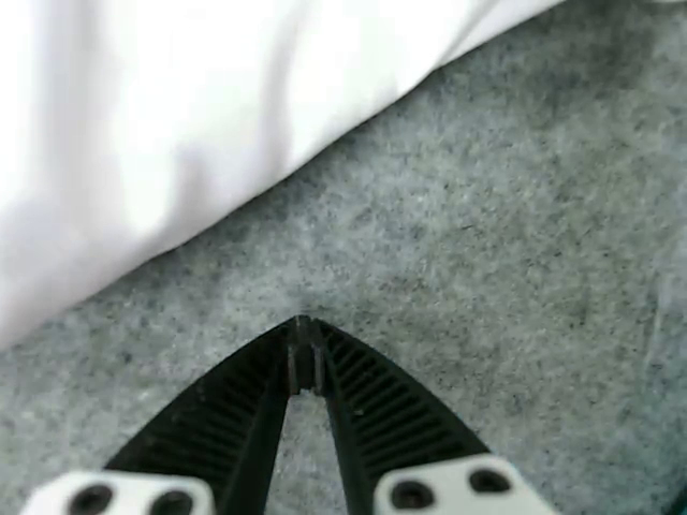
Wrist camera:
Q: distance between the spot at (233, 217) and the spot at (640, 49)? Use centimetres. Format: JSON
Answer: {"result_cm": 10.5}
Straight-line distance, the spot at (481, 341) to the spot at (350, 306)? Use centimetres. Format: JSON
Answer: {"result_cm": 3.6}
Can you tell how far the spot at (596, 135) is from the camera? Use centimetres. Format: JSON
Answer: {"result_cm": 11.9}
The spot at (481, 341): less than 20cm from camera? Format: JSON
Answer: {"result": true}
What's the spatial distance between the spot at (487, 56) and the spot at (506, 41)? Use centimetres. Format: JSON
Answer: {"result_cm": 0.5}
distance camera the spot at (640, 49)
Use centimetres. Format: JSON
Answer: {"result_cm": 11.6}
